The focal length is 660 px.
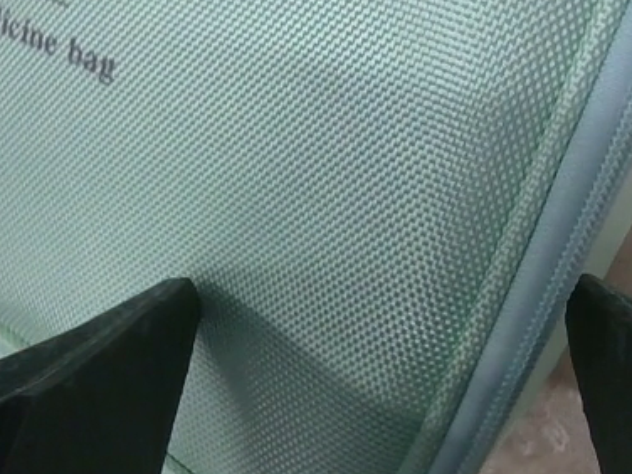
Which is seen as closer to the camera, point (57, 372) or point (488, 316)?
point (57, 372)

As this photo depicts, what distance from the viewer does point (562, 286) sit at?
0.379ft

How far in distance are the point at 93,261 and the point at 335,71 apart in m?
0.08

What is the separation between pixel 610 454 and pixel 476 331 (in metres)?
0.03

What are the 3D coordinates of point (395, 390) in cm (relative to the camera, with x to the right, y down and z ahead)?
(1.5, 2.9, 12.7)

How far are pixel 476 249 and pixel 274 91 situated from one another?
5.1 centimetres

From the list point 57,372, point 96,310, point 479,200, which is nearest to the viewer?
point 57,372

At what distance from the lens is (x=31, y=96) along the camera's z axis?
16.6 centimetres

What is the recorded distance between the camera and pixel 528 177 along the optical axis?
0.367 feet

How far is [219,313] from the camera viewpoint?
0.15 meters

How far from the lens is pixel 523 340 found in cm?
11.6

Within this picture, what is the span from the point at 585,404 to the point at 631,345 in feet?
0.10

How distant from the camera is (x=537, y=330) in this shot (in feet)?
0.38

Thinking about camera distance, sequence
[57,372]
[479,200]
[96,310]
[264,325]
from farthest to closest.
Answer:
[96,310] → [264,325] → [479,200] → [57,372]

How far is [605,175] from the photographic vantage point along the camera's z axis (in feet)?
0.35

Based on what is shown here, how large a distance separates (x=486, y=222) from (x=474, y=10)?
0.04 m

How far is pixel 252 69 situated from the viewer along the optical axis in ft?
0.44

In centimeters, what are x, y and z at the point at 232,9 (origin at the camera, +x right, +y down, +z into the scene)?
(-1.7, -4.7, 13.7)

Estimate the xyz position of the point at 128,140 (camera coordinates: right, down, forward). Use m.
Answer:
(-0.042, -0.022, 0.153)

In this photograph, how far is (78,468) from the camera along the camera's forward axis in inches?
3.86

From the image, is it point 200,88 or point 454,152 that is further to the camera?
point 200,88

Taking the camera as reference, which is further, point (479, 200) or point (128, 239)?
point (128, 239)

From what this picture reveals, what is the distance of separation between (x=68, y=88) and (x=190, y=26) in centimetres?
3.8
